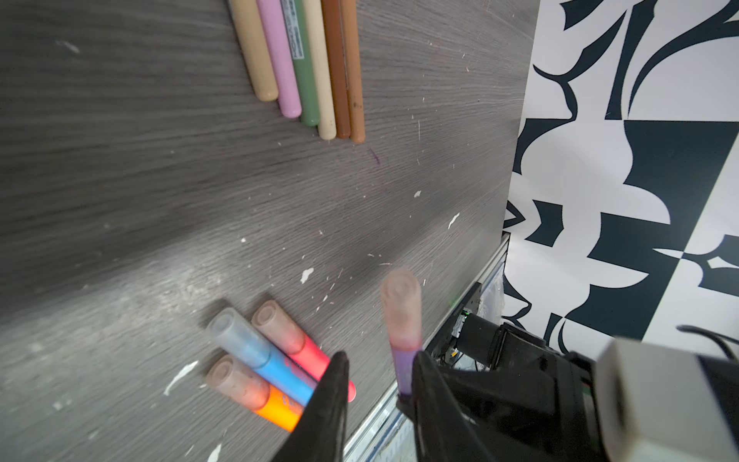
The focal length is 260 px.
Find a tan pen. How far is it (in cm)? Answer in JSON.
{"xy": [255, 41], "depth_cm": 11.0}
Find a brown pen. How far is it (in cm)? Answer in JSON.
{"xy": [332, 15], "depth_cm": 13.4}
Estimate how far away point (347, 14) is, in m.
0.139
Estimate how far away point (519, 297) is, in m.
0.689
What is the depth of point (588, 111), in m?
0.493
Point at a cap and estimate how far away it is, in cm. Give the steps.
Pixel: (234, 334)
Endpoints: (215, 316), (266, 363)
Apparent size = sqrt((266 - 215)**2 + (363 - 316)**2) = 69 px
True size ~ 3.7 cm
Depth = focal length * true size / apparent size = 260 * 3.7 / 69 = 13.9 cm
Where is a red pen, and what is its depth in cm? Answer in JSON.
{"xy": [273, 323], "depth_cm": 14.3}
